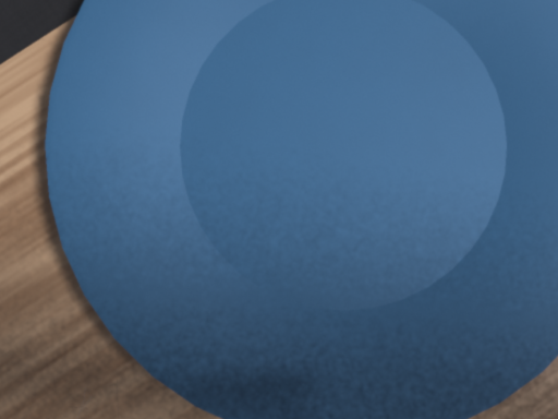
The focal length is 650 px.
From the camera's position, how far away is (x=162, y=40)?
0.26 m

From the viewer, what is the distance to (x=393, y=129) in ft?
0.84

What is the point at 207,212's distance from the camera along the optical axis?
260 mm

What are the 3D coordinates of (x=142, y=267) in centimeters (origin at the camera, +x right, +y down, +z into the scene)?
(-5.2, 2.2, 25.3)

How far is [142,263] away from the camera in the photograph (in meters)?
0.25

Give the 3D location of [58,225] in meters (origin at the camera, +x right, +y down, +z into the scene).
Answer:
(-0.082, 0.006, 0.250)

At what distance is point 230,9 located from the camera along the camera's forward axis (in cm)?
25.8

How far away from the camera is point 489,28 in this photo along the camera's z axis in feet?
0.82

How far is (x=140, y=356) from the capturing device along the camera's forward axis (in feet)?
0.81

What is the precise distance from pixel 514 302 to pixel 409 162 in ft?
0.22

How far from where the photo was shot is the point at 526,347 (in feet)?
0.79
